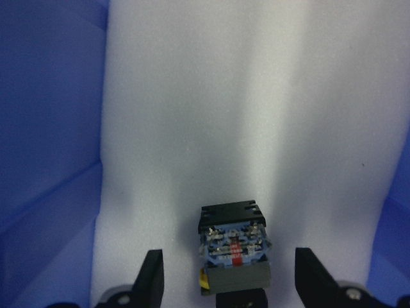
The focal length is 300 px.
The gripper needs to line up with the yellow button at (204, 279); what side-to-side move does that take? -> left 13 mm
